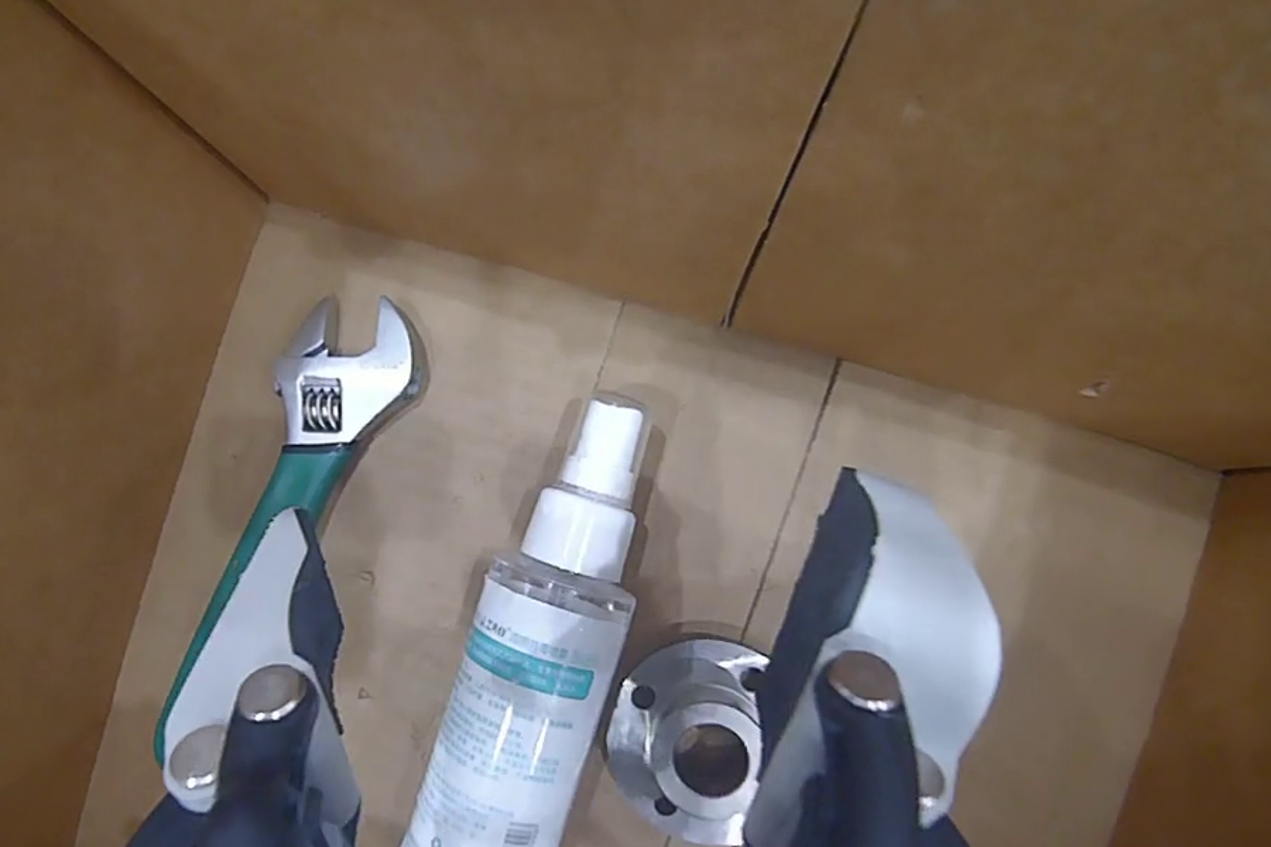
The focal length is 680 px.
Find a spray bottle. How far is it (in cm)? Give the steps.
Pixel: (542, 654)
Endpoints: (466, 644), (609, 689)
Apparent span = sqrt((609 - 466)**2 + (689 - 644)**2) = 150 px
Actual span ~ 3.6 cm
Depth = focal length * actual span / apparent span = 680 * 3.6 / 150 = 16.3 cm
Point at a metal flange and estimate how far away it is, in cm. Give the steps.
Pixel: (681, 741)
Endpoints: (678, 837), (689, 637)
Apparent span = sqrt((689 - 678)**2 + (837 - 637)**2) = 200 px
Actual span ~ 5.4 cm
Depth = focal length * actual span / apparent span = 680 * 5.4 / 200 = 18.4 cm
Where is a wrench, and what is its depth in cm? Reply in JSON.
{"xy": [335, 400], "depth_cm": 19.0}
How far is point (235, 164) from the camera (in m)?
0.18
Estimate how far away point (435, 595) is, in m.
0.20
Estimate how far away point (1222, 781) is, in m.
0.15
